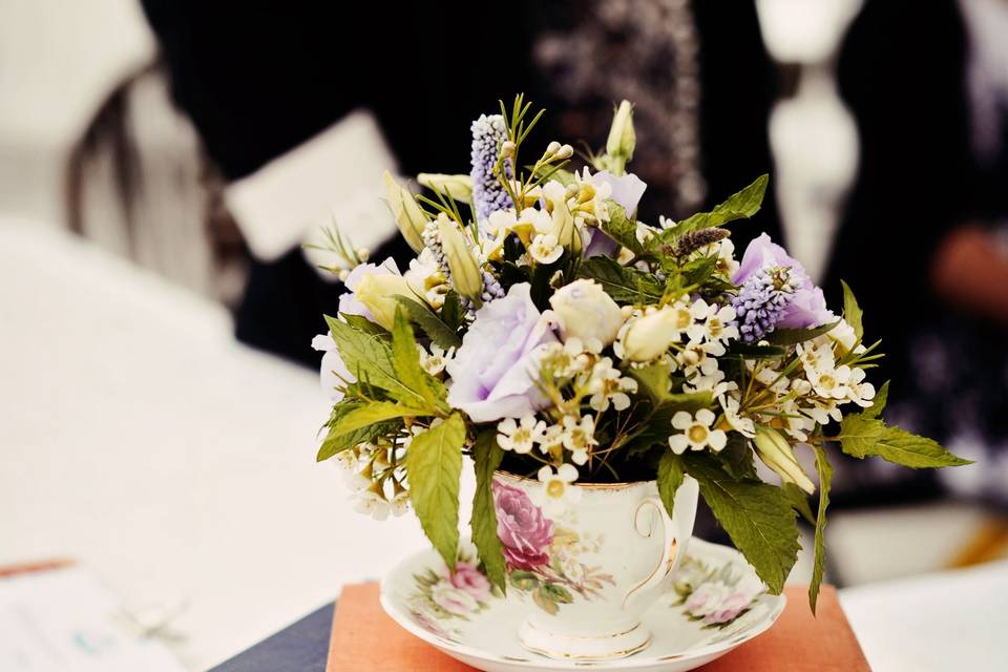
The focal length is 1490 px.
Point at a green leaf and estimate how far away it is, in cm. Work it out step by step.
Pixel: (819, 524)
Edges: (815, 612), (821, 446)
Apparent size = √((821 - 815)² + (612 - 446)²) = 166 px
Actual size ≈ 6.4 cm
Depth = focal length · actual size / apparent size = 1490 · 6.4 / 166 = 57.4 cm
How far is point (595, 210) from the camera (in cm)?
58.2
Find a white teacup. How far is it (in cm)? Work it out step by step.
Pixel: (588, 560)
Edges: (508, 597), (697, 492)
Apparent size = √((697 - 508)² + (597 - 492)²) = 216 px
Actual size ≈ 8.6 cm
Depth = focal length · actual size / apparent size = 1490 · 8.6 / 216 = 59.3 cm
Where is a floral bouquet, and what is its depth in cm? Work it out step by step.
Pixel: (592, 354)
Edges: (340, 307), (960, 459)
Apparent size = √((960 - 340)² + (459 - 307)²) = 638 px
Actual size ≈ 24.4 cm
Depth = focal length · actual size / apparent size = 1490 · 24.4 / 638 = 57.0 cm
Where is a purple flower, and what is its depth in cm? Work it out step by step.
Pixel: (501, 359)
Edges: (479, 421), (527, 282)
Apparent size = √((527 - 479)² + (421 - 282)²) = 147 px
Actual size ≈ 5.4 cm
Depth = focal length · actual size / apparent size = 1490 · 5.4 / 147 = 54.7 cm
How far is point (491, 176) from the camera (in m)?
0.599
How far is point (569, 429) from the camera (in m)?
0.540
